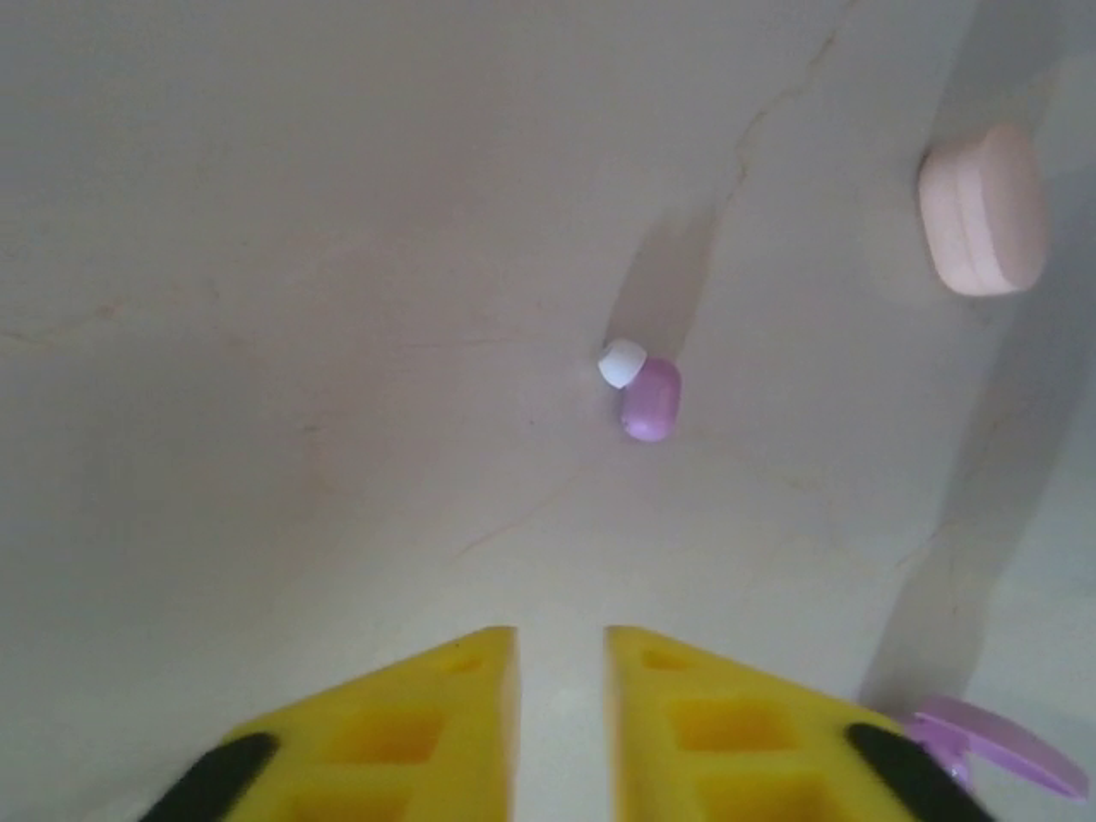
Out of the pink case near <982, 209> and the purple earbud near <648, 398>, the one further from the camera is the pink case.
